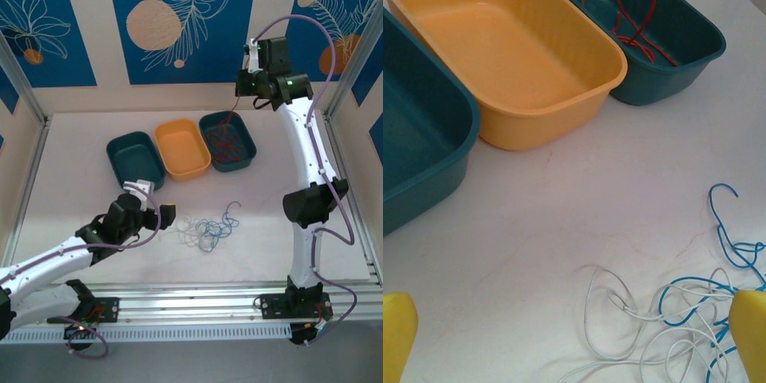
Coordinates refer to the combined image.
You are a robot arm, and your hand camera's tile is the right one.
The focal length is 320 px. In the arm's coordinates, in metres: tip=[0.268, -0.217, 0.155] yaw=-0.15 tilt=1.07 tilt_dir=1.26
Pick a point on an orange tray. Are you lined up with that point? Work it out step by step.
Orange tray: pixel (511, 72)
Going straight down, the gripper lands at: (516, 359)
Offset right in the picture ≈ -0.030 m
Offset up in the picture ≈ 0.278 m
Picture right, in the arm's axes = (cos(yaw), sin(yaw)) = (cos(-0.15), sin(-0.15)) = (0.989, -0.149)
Picture up, in the arm's axes = (-sin(yaw), cos(yaw)) = (0.149, 0.989)
Move = offset right · picture right + offset up · picture up = -0.030 · (0.989, -0.149) + 0.278 · (0.149, 0.989) = (0.012, 0.279) m
Target = tip + move = (0.268, -0.217) + (0.012, 0.279) = (0.280, 0.062) m
Length of the move = √(0.012² + 0.279²) = 0.279 m
Lined up (within 0.02 m)? 0.279 ≥ 0.02, so no
